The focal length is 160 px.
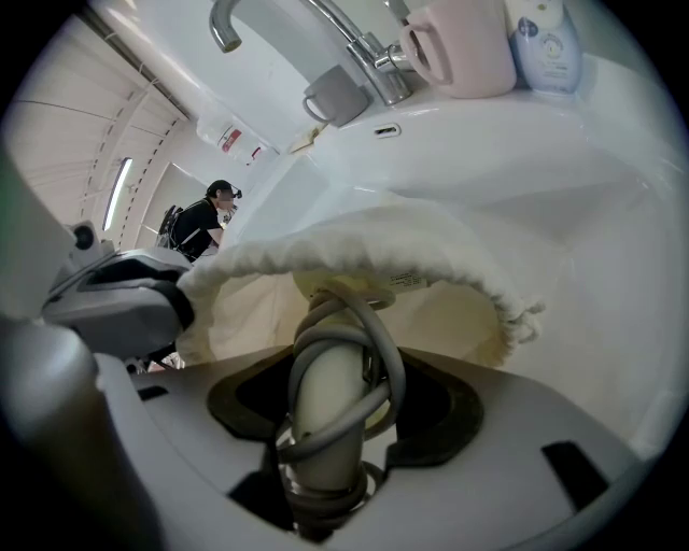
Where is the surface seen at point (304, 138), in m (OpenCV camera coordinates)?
(-0.119, -0.393, 0.403)

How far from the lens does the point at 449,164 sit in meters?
0.16

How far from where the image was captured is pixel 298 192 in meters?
0.43

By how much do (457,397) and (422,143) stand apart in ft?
0.81

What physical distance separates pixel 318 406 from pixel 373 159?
0.33 meters

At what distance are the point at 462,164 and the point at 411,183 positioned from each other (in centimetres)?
9.4

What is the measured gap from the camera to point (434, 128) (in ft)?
0.45

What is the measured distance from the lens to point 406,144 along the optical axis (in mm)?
184

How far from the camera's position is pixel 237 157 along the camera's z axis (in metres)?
0.97

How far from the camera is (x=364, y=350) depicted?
75 millimetres

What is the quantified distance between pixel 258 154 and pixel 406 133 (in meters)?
1.32

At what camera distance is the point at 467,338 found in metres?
0.13

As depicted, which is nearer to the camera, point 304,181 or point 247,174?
point 304,181

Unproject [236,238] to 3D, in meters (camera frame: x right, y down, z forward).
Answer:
(-0.298, -0.085, 0.400)

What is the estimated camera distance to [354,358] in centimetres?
7.2

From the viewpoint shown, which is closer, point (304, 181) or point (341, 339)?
point (341, 339)

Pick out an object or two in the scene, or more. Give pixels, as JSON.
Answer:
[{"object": "hair dryer", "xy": [334, 322]}]

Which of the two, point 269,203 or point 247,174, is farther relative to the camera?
point 247,174
